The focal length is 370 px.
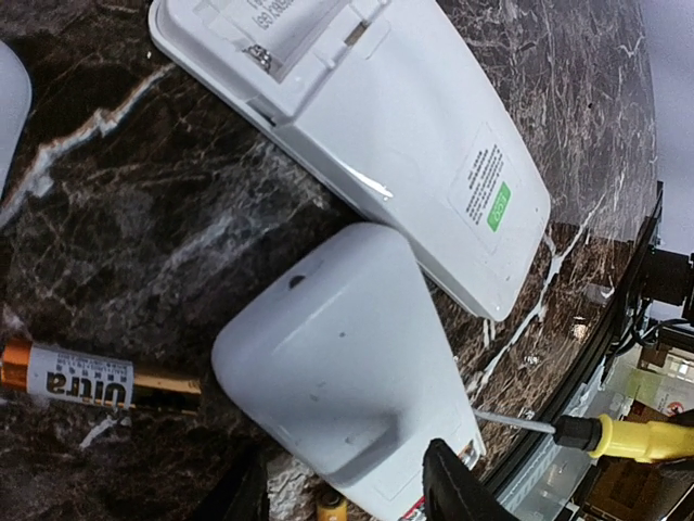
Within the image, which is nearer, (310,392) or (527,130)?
(310,392)

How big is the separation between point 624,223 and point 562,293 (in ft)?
0.537

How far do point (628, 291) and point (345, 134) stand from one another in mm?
388

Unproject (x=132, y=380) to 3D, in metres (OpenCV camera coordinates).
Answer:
(-0.040, 0.023, 0.063)

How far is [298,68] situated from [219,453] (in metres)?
0.094

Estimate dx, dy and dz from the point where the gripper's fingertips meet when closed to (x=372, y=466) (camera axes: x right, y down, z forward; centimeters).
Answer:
(0.7, 0.4, 0.3)

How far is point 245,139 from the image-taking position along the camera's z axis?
0.248 feet

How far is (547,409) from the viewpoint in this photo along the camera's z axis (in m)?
0.236

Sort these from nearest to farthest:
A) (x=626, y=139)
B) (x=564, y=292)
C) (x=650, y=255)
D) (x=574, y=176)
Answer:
1. (x=574, y=176)
2. (x=564, y=292)
3. (x=626, y=139)
4. (x=650, y=255)

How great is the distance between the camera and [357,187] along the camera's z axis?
0.250ft

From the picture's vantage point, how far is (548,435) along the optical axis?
0.834 ft

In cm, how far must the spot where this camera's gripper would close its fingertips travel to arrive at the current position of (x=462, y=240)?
6.8

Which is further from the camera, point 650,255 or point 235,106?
point 650,255

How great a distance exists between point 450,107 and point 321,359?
6.7 centimetres

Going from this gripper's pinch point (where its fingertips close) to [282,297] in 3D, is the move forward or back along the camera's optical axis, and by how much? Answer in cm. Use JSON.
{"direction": "back", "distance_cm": 1.9}

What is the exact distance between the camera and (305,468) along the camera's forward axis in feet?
0.346

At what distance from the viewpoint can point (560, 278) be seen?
0.618 feet

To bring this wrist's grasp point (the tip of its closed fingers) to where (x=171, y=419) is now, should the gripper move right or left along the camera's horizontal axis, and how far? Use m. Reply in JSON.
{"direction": "left", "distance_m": 0.042}

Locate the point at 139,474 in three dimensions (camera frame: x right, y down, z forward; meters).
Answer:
(-0.050, 0.054, 0.074)

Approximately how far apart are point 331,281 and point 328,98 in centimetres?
3.6

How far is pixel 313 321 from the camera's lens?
0.073m

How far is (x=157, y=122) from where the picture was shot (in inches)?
2.53

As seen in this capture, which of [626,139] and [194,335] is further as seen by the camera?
[626,139]

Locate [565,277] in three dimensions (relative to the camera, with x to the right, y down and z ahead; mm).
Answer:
(136, 9, 194)

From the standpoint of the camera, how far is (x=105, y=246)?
0.208 feet

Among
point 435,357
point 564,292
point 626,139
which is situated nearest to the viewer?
point 435,357
